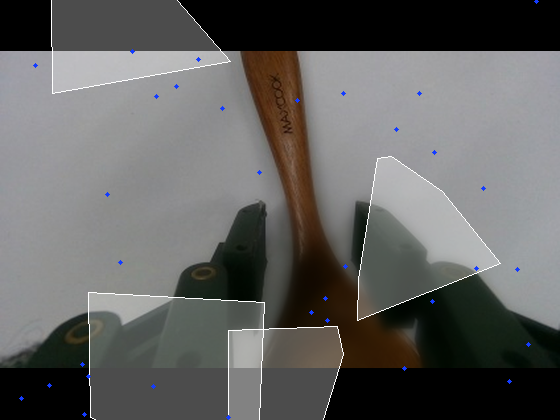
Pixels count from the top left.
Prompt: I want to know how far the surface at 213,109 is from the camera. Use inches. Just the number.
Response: 5.1

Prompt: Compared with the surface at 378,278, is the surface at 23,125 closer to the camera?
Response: No

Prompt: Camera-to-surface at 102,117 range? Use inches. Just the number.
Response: 5.1

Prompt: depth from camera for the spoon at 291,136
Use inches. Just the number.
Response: 4.6

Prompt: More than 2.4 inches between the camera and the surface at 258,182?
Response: Yes

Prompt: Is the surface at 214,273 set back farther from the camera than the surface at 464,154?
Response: No

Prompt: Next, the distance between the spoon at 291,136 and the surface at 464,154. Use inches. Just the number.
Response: 3.0

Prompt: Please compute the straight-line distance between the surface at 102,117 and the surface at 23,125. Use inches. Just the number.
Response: 1.4

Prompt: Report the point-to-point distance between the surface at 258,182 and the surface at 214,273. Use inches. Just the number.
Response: 2.5

